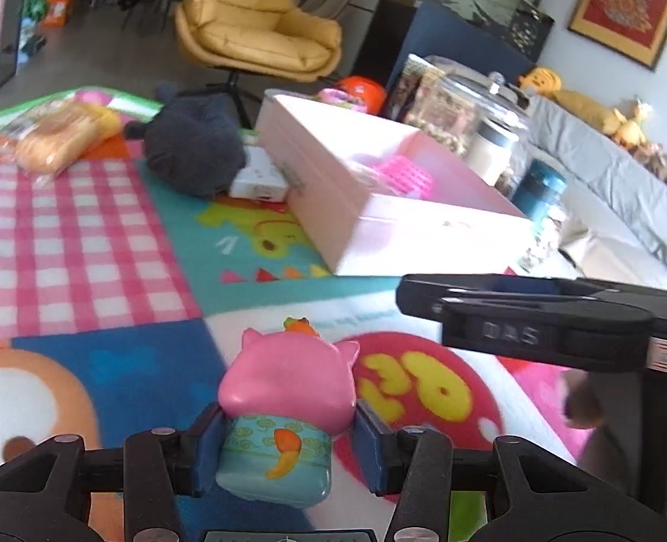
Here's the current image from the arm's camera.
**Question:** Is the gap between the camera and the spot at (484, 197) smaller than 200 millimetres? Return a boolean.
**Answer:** false

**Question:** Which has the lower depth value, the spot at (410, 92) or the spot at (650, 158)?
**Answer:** the spot at (410, 92)

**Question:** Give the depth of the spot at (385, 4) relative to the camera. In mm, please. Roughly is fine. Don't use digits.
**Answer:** two thousand two hundred twelve millimetres

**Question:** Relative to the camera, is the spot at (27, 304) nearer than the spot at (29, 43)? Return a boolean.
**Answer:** true

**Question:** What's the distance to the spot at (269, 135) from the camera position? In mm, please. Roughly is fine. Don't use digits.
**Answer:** four hundred seven millimetres

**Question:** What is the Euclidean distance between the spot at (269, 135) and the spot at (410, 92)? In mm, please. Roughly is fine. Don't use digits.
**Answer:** six hundred ninety-eight millimetres

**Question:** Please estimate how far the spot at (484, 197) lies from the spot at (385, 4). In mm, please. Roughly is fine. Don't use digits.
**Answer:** two thousand three hundred twelve millimetres

